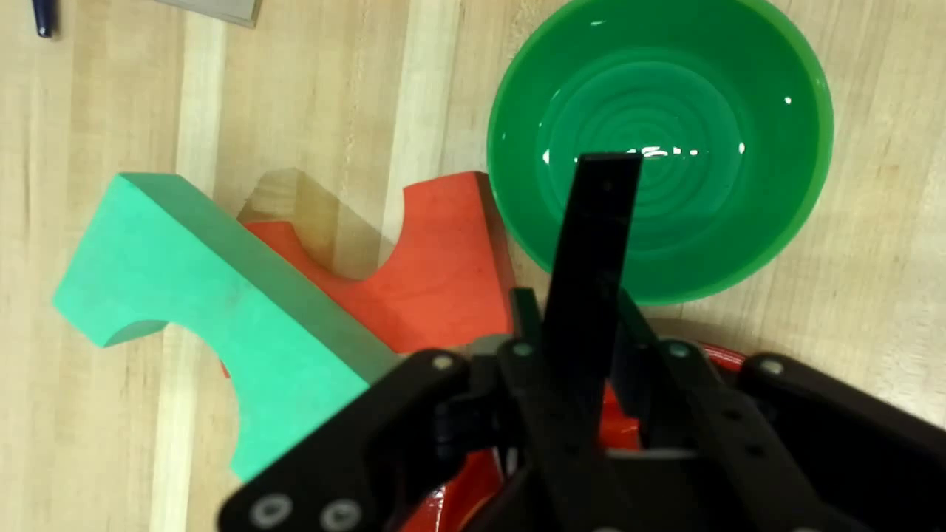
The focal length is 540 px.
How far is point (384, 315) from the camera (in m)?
0.251
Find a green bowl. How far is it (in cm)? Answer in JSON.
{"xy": [658, 222], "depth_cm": 24.2}
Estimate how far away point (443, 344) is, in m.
0.246
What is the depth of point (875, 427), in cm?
10.0
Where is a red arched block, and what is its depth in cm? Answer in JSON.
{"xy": [436, 273], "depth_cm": 24.2}
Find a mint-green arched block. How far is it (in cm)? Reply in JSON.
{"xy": [214, 288], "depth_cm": 22.7}
